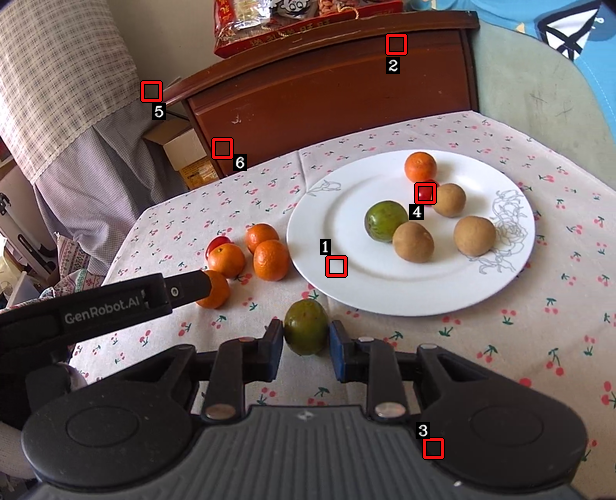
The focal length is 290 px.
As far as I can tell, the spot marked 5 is 68.0 cm from the camera.
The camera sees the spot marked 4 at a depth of 22.1 cm.
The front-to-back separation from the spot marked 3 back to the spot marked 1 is 15.8 cm.
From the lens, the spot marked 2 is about 31.5 cm away.
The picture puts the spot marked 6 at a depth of 42.5 cm.
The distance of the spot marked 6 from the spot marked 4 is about 33.0 cm.
